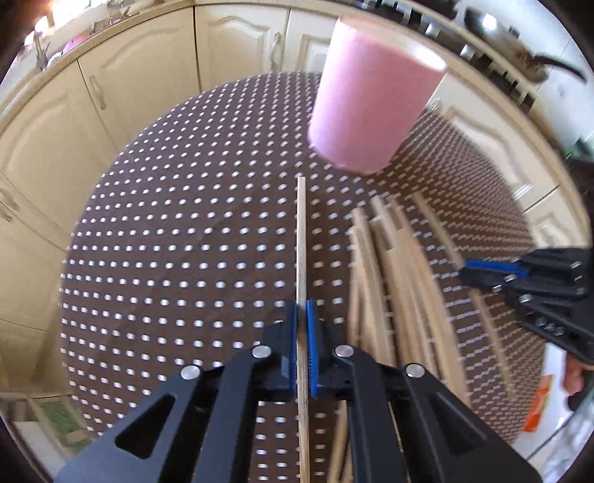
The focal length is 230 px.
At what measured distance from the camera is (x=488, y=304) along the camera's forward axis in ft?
0.482

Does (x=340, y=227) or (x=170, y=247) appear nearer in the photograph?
(x=170, y=247)

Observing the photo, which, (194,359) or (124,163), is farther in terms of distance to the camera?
(124,163)

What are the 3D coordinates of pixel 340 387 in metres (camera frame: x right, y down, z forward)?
(0.014, 0.045, 0.064)

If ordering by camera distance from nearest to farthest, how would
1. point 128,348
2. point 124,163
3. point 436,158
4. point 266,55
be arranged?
point 128,348, point 124,163, point 436,158, point 266,55

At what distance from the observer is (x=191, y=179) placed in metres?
0.147

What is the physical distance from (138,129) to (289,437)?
94.0cm

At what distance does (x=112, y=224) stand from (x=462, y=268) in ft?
0.875

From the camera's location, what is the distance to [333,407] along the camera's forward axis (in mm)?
106

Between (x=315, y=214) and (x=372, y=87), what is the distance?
0.303ft

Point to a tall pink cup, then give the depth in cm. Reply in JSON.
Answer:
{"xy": [375, 100], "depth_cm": 11.7}

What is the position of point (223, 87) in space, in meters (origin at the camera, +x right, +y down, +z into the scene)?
(-0.083, -0.176, 0.195)

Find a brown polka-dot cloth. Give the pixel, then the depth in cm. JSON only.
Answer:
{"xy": [167, 242], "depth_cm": 12.7}

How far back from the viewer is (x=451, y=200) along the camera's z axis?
0.185m

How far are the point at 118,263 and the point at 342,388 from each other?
0.482ft

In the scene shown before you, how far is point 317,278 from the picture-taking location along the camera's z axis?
0.443ft

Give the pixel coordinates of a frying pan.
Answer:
[501, 29]

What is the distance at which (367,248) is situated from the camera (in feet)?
0.459

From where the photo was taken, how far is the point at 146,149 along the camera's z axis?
151 millimetres

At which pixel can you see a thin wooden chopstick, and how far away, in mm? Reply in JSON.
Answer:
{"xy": [302, 237], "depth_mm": 132}

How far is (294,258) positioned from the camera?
13.7 cm
